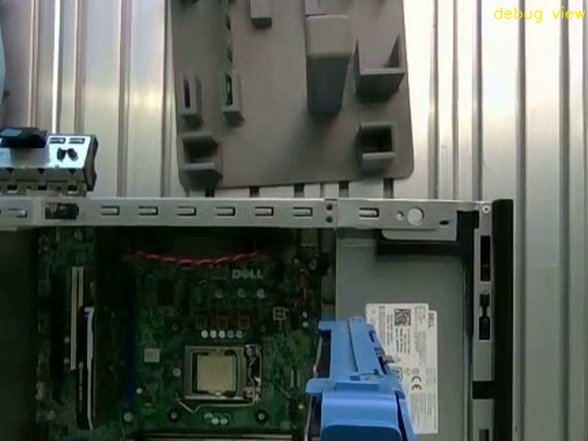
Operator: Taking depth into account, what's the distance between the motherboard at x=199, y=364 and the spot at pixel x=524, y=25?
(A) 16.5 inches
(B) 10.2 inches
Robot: A
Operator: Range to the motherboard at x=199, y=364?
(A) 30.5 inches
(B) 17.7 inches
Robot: B
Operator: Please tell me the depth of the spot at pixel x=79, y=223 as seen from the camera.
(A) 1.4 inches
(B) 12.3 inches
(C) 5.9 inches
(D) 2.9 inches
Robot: B
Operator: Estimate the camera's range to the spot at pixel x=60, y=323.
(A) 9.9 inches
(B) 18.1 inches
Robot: B
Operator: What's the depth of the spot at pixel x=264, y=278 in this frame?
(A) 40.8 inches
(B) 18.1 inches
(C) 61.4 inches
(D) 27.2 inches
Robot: B
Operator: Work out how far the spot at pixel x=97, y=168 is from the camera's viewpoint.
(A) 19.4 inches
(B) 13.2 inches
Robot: A
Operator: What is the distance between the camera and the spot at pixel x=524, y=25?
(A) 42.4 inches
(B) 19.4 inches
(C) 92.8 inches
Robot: B
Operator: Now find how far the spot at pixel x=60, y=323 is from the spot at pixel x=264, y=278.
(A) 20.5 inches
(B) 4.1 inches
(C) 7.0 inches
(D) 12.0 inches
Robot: C
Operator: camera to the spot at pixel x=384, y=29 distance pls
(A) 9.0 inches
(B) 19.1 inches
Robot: B
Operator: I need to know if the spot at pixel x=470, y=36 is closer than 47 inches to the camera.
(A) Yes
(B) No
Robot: A
